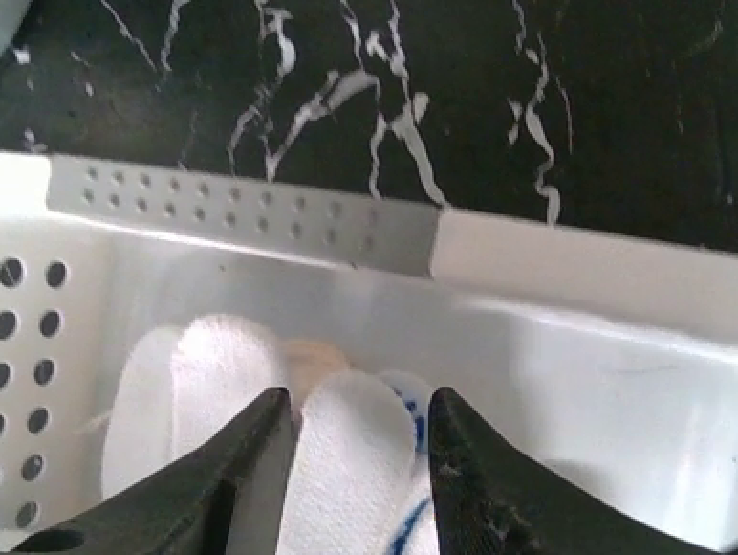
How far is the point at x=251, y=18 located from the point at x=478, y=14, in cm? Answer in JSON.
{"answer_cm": 7.0}
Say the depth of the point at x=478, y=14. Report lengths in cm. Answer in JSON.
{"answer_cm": 19.9}
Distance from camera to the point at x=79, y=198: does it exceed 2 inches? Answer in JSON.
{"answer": true}
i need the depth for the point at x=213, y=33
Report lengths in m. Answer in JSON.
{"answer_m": 0.232}
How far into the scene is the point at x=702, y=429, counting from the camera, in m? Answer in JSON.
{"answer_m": 0.171}
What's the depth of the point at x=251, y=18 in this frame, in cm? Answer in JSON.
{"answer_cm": 22.7}
